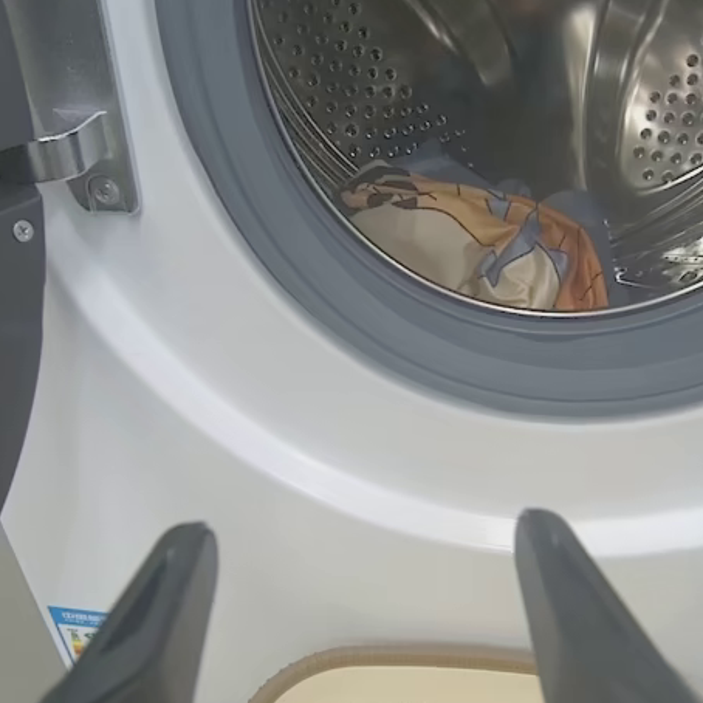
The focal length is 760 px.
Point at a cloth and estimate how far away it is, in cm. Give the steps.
Location: (500, 243)
Opposite edges: (343, 188), (606, 270)
Span in the image = sqrt((606 - 343)^2 + (270 - 188)^2) = 275 px
Physical span: about 18.9 cm
Depth = focal length * physical span / span in the image = 760 * 18.9 / 275 = 52.2 cm
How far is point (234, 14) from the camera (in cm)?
26.9
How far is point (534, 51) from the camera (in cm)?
58.7
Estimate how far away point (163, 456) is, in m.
0.37
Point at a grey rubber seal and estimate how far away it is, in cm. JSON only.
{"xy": [666, 356], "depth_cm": 34.4}
